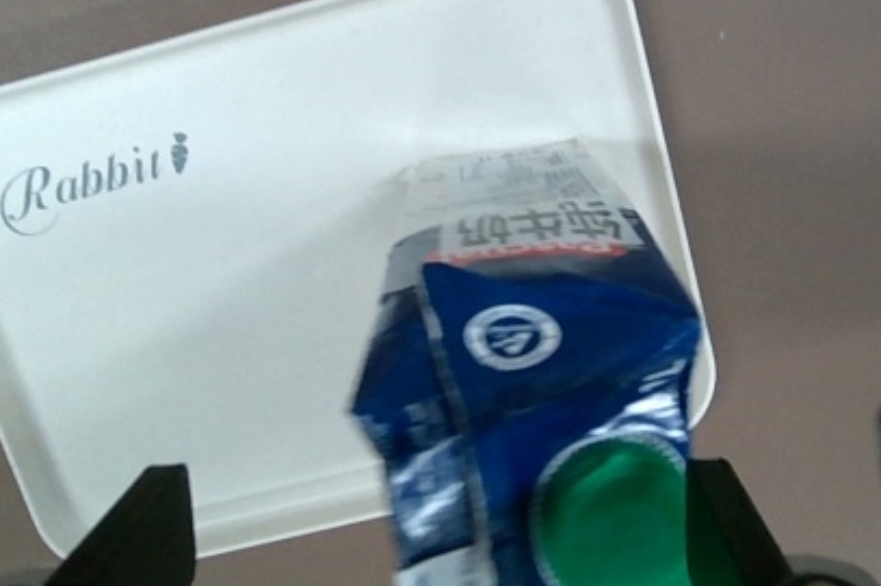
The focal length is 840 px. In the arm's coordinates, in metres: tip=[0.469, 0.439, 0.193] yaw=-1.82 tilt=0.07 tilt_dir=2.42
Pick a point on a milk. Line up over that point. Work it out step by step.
Milk: pixel (520, 446)
Where the gripper would land: (439, 474)
Error right in the picture ≈ 0.015 m
Error up in the picture ≈ 0.009 m
Picture right, in the arm's axes = (cos(yaw), sin(yaw)) = (cos(-1.82), sin(-1.82)) = (-0.247, -0.969)
Picture up, in the arm's axes = (-sin(yaw), cos(yaw)) = (0.969, -0.247)
Move = error right · picture right + error up · picture up = 0.015 · (-0.247, -0.969) + 0.009 · (0.969, -0.247) = (0.005, -0.017) m
Target = tip + move = (0.469, 0.439) + (0.005, -0.017) = (0.474, 0.422) m
Length of the move = √(0.005² + (-0.017)²) = 0.018 m
Already lined up (within 0.02 m)? 0.018 < 0.02, so yes
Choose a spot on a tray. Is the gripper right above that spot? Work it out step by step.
Tray: pixel (252, 275)
Where the gripper would land: (439, 474)
Error right in the picture ≈ -0.095 m
Error up in the picture ≈ -0.018 m, after correcting for the viewing angle (in raw pixels, the point is above the landing spot)
Picture right, in the arm's axes = (cos(yaw), sin(yaw)) = (cos(-1.82), sin(-1.82)) = (-0.247, -0.969)
Picture up, in the arm's axes = (-sin(yaw), cos(yaw)) = (0.969, -0.247)
Move = error right · picture right + error up · picture up = -0.095 · (-0.247, -0.969) + (-0.018) · (0.969, -0.247) = (0.006, 0.097) m
Target = tip + move = (0.469, 0.439) + (0.006, 0.097) = (0.475, 0.536) m
Length of the move = √(0.006² + 0.097²) = 0.097 m
Lined up (within 0.02 m)? 0.097 ≥ 0.02, so no
